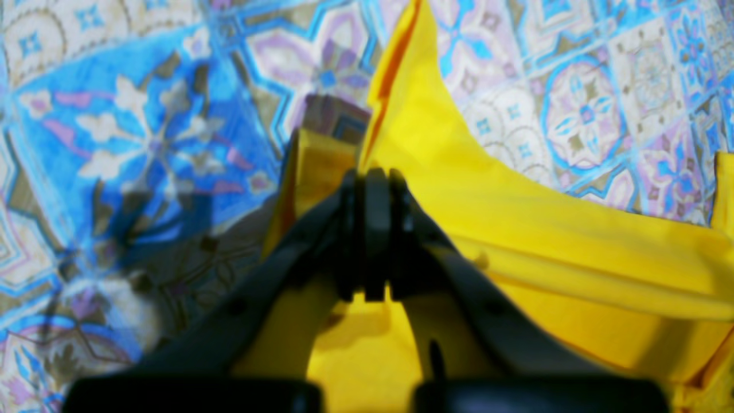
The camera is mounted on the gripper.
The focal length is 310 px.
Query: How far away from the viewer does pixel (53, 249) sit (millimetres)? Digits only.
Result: 131
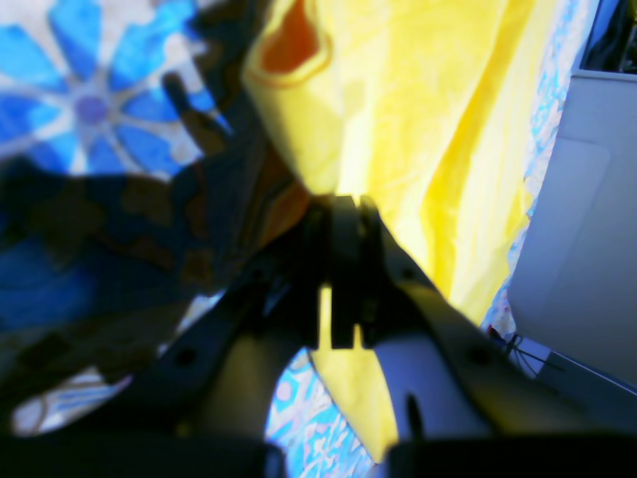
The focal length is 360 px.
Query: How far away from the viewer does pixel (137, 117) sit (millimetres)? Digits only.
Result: 87
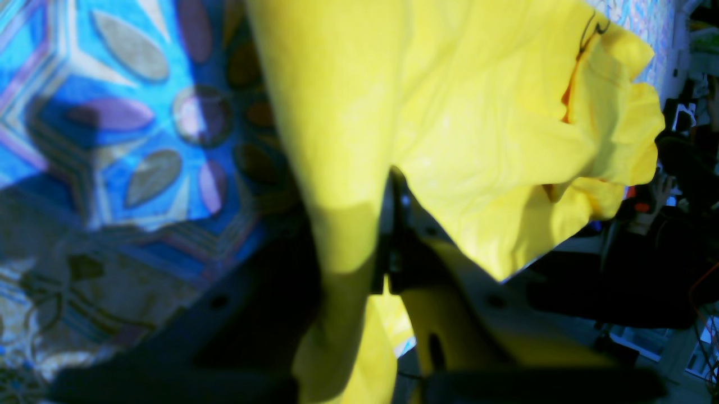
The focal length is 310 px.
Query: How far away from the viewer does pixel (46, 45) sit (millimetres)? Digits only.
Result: 68
